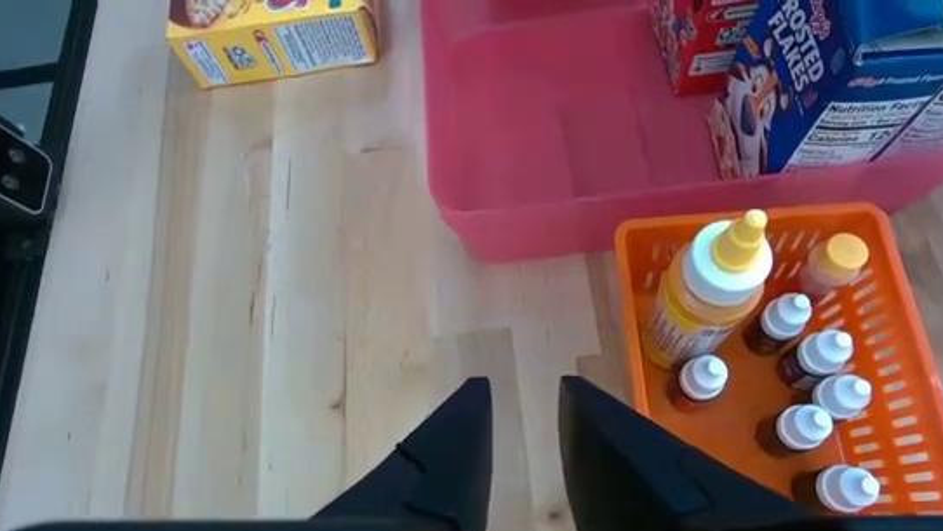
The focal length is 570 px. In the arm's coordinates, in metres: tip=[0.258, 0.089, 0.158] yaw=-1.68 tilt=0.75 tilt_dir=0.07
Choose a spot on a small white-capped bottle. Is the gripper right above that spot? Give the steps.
Small white-capped bottle: at (842, 392)
Spot straight below the gripper: (563, 482)
Gap right in the image ≈ 0.113 m
Gap up in the image ≈ 0.030 m
Image right, in the arm's axes = (cos(yaw), sin(yaw)) = (cos(-1.68), sin(-1.68)) = (-0.109, -0.994)
Image up, in the arm's axes = (-sin(yaw), cos(yaw)) = (0.994, -0.109)
Move = gap right * image right + gap up * image up = 0.113 * (-0.109, -0.994) + 0.030 * (0.994, -0.109) = (0.018, -0.116) m
Goal = tip + move = (0.258, 0.089) + (0.018, -0.116) = (0.276, -0.027) m
Length of the move = sqrt(0.018^2 + (-0.116)^2) = 0.117 m
Lined up (within 0.02 m)? 0.117 >= 0.02, so no
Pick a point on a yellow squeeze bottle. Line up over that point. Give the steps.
Yellow squeeze bottle: at (715, 275)
Spot straight below the gripper: (563, 482)
Gap right in the image ≈ 0.057 m
Gap up in the image ≈ 0.059 m
Image right, in the arm's axes = (cos(yaw), sin(yaw)) = (cos(-1.68), sin(-1.68)) = (-0.109, -0.994)
Image up, in the arm's axes = (-sin(yaw), cos(yaw)) = (0.994, -0.109)
Move = gap right * image right + gap up * image up = 0.057 * (-0.109, -0.994) + 0.059 * (0.994, -0.109) = (0.052, -0.063) m
Goal = tip + move = (0.258, 0.089) + (0.052, -0.063) = (0.310, 0.026) m
Length of the move = sqrt(0.052^2 + (-0.063)^2) = 0.082 m
Lined up before the move (within 0.02 m)? 0.082 >= 0.02, so no
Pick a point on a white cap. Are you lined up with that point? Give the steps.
White cap: at (846, 486)
Spot straight below the gripper: (563, 482)
Gap right in the image ≈ 0.108 m
Gap up in the image ≈ -0.006 m
Image right, in the arm's axes = (cos(yaw), sin(yaw)) = (cos(-1.68), sin(-1.68)) = (-0.109, -0.994)
Image up, in the arm's axes = (-sin(yaw), cos(yaw)) = (0.994, -0.109)
Move = gap right * image right + gap up * image up = 0.108 * (-0.109, -0.994) + (-0.006) * (0.994, -0.109) = (-0.018, -0.107) m
Goal = tip + move = (0.258, 0.089) + (-0.018, -0.107) = (0.240, -0.018) m
Length of the move = sqrt((-0.018)^2 + (-0.107)^2) = 0.109 m
Lined up (within 0.02 m)? 0.109 >= 0.02, so no
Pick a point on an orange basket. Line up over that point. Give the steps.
Orange basket: at (896, 441)
Spot straight below the gripper: (563, 482)
Gap right in the image ≈ 0.134 m
Gap up in the image ≈ 0.012 m
Image right, in the arm's axes = (cos(yaw), sin(yaw)) = (cos(-1.68), sin(-1.68)) = (-0.109, -0.994)
Image up, in the arm's axes = (-sin(yaw), cos(yaw)) = (0.994, -0.109)
Move = gap right * image right + gap up * image up = 0.134 * (-0.109, -0.994) + 0.012 * (0.994, -0.109) = (-0.003, -0.135) m
Goal = tip + move = (0.258, 0.089) + (-0.003, -0.135) = (0.255, -0.046) m
Length of the move = sqrt((-0.003)^2 + (-0.135)^2) = 0.135 m
Lined up before the move (within 0.02 m)? 0.135 >= 0.02, so no
